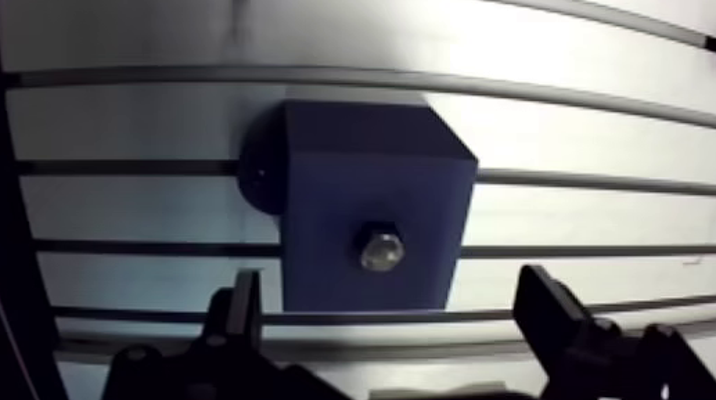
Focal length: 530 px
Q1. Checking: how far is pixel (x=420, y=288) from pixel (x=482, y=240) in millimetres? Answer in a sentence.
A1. The vector from pixel (x=420, y=288) to pixel (x=482, y=240) has a length of 95 millimetres.

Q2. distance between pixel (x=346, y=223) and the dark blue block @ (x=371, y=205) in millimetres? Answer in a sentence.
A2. A straight line from pixel (x=346, y=223) to the dark blue block @ (x=371, y=205) would be 12 millimetres long.

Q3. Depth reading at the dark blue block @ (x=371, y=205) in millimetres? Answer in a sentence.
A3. Seen from the camera, the dark blue block @ (x=371, y=205) lies at a depth of 210 millimetres.

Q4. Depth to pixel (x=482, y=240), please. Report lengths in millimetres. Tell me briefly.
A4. Pixel (x=482, y=240) sits 312 millimetres from the camera.

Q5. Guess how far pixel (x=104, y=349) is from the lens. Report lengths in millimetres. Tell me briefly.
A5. Measured from the camera, pixel (x=104, y=349) is 307 millimetres away.

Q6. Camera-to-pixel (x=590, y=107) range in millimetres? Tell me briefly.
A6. The camera depth at pixel (x=590, y=107) is 286 millimetres.

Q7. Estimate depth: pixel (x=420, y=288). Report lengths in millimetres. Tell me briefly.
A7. Pixel (x=420, y=288) appears at a camera distance of 232 millimetres.

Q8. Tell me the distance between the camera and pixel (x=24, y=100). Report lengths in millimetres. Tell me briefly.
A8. In camera coordinates, pixel (x=24, y=100) has a depth of 232 millimetres.

